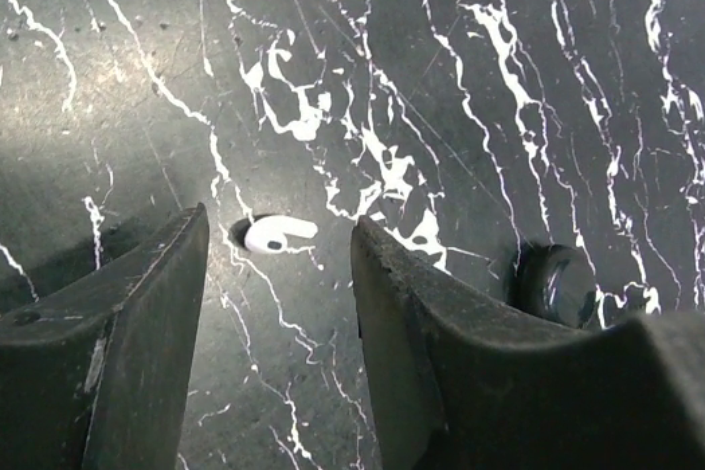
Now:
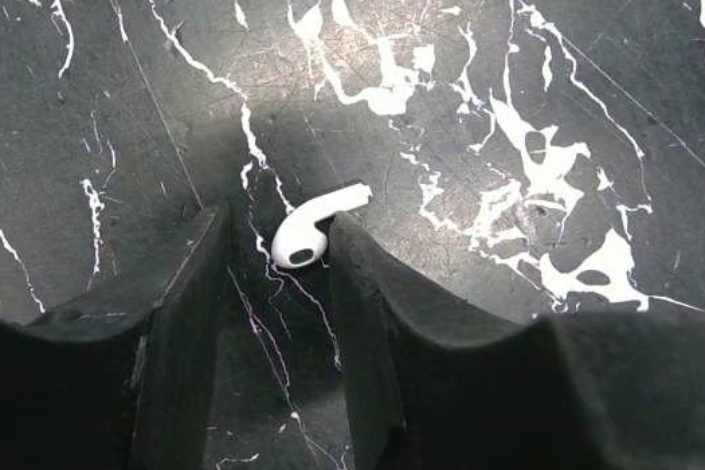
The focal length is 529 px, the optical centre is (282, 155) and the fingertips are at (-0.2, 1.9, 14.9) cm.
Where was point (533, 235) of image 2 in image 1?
[389, 216]
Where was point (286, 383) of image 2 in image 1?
[247, 343]
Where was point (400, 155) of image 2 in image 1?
[313, 167]
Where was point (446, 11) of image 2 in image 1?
[335, 71]
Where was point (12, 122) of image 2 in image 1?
[18, 150]
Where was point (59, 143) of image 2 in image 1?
[63, 166]
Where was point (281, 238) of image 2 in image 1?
[251, 234]
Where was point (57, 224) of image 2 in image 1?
[61, 238]
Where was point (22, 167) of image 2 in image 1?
[27, 189]
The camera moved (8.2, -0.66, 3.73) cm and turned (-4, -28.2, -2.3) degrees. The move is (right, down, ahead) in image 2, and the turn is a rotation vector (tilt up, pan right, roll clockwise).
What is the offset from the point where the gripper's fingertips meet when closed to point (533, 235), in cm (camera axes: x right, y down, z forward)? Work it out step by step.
In image 1: (389, 216)
Lens distortion: small
Corrected for the turn = (389, 216) rotated by (4, 28.2, 2.3) degrees = (715, 201)
Parallax in x = 715 − 533 = 182 px
Pixels from centre = 715 − 282 = 433 px
Depth = (focal length × move right − pixels from centre × move ahead) ÷ parallax = (529 × 8.2 − 433 × 3.73) ÷ 182 = (4337.8 − 1615.09) ÷ 182 = 2722.71 ÷ 182 = 15.0 cm
Right of the camera = (x − centre x) × depth ÷ focal length = (533 − 282) × 15.0 ÷ 529 = 7.1 cm
Down from the camera = (y − centre y) × depth ÷ focal length = (235 − 155) × 15.0 ÷ 529 = 2.3 cm
Offset = (right, down, depth) − fingertips = (7.1, 2.3, 15.0) − (-0.2, 1.9, 14.9) = (7.3, 0.4, 0.1) cm
Between the fingers? no
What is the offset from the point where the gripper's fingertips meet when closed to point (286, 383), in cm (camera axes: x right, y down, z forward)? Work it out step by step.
In image 1: (247, 343)
Lens distortion: small
Corrected for the turn = (247, 343) rotated by (4, 28.2, 2.3) degrees = (512, 321)
Parallax in x = 512 − 286 = 226 px
Pixels from centre = 512 − 282 = 230 px
Depth = (focal length × move right − pixels from centre × move ahead) ÷ parallax = (529 × 8.2 − 230 × 3.73) ÷ 226 = (4337.8 − 857.9) ÷ 226 = 3479.9 ÷ 226 = 15.4 cm
Right of the camera = (x − centre x) × depth ÷ focal length = (286 − 282) × 15.4 ÷ 529 = 0.1 cm
Down from the camera = (y − centre y) × depth ÷ focal length = (383 − 155) × 15.4 ÷ 529 = 6.6 cm
Offset = (right, down, depth) − fingertips = (0.1, 6.6, 15.4) − (-0.2, 1.9, 14.9) = (0.3, 4.7, 0.5) cm
Between the fingers? no
